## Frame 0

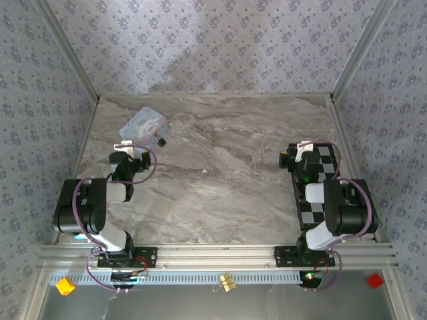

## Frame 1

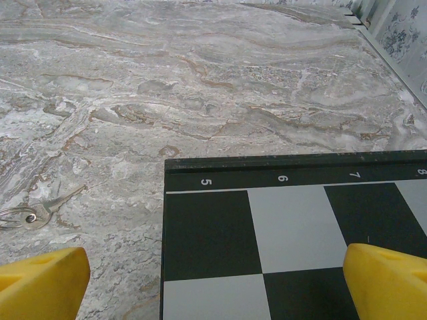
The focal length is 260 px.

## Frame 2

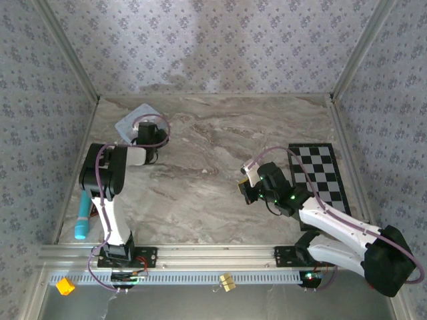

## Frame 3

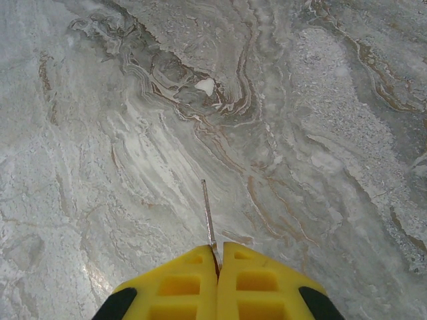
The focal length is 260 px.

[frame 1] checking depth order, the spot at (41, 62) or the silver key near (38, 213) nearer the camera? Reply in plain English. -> The nearer one is the silver key near (38, 213).
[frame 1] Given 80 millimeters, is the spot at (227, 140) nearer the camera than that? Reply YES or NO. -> NO
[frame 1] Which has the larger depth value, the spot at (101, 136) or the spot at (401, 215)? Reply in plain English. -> The spot at (101, 136), it's more distant.
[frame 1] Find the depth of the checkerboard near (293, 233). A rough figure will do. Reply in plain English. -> Close to 117 millimeters.
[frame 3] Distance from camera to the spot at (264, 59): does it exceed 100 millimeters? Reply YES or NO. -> YES
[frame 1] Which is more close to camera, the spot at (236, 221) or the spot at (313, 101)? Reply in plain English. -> The nearer one is the spot at (236, 221).
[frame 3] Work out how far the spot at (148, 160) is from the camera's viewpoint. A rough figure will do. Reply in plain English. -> About 238 millimeters from the camera.
